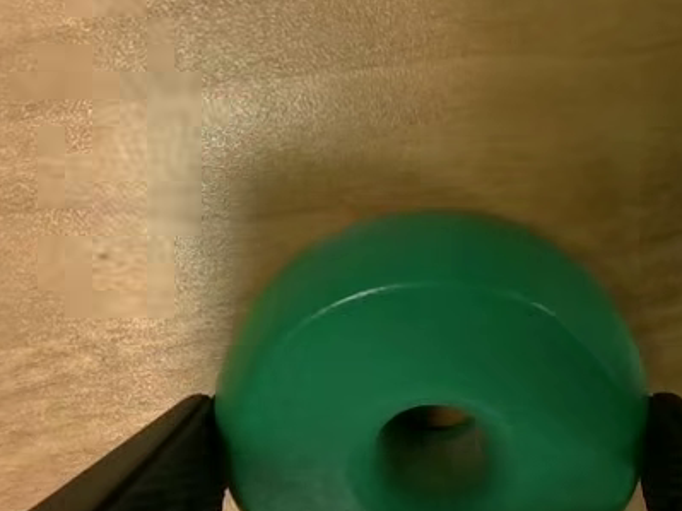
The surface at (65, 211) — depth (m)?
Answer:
0.101 m
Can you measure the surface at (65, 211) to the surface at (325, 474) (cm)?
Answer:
5.2 cm
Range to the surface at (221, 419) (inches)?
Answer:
3.6 in
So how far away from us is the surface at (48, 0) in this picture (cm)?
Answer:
9.0 cm
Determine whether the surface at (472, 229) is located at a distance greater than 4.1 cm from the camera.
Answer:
Yes
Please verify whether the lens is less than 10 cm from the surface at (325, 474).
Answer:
Yes
